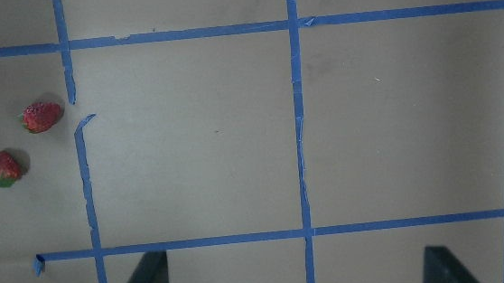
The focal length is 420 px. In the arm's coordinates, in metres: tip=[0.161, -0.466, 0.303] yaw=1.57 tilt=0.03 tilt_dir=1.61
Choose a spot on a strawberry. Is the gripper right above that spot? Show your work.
Strawberry: pixel (4, 171)
Spot straight below the gripper: (267, 131)
Offset right in the picture: about -0.281 m
Offset up in the picture: about -0.031 m
Picture right, in the arm's axes = (cos(yaw), sin(yaw)) = (cos(1.57), sin(1.57)) = (0.001, 1.000)
Picture up, in the arm's axes = (-sin(yaw), cos(yaw)) = (-1.000, 0.001)
Move = offset right * picture right + offset up * picture up = -0.281 * (0.001, 1.000) + (-0.031) * (-1.000, 0.001) = (0.031, -0.281) m
Goal = tip + move = (0.161, -0.466) + (0.031, -0.281) = (0.192, -0.747) m
Length of the move = sqrt(0.031^2 + (-0.281)^2) = 0.283 m
Lined up (within 0.02 m)? 0.283 >= 0.02, so no
